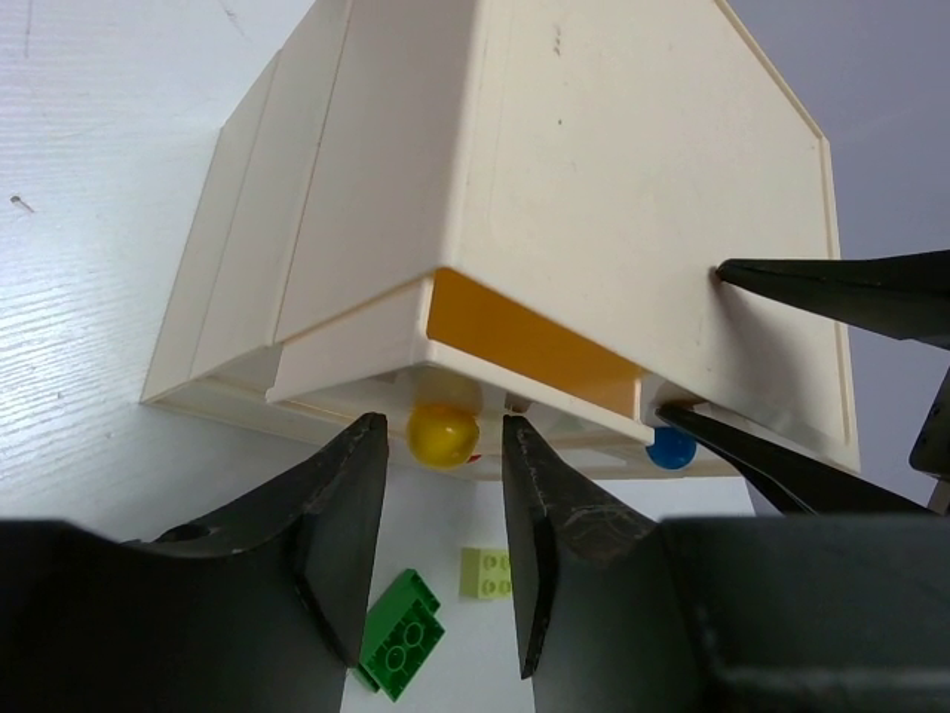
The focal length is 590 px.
Camera view: the blue knob @ 671,447 left or right of the gripper?
Answer: Right.
Camera distance of the yellow knob @ 443,431? Answer in centimetres.
Answer: Around 15.4 cm.
With 2 cm more along my pointing direction, would I still be short of the blue knob @ 671,447? Reply YES or NO.
Answer: YES.
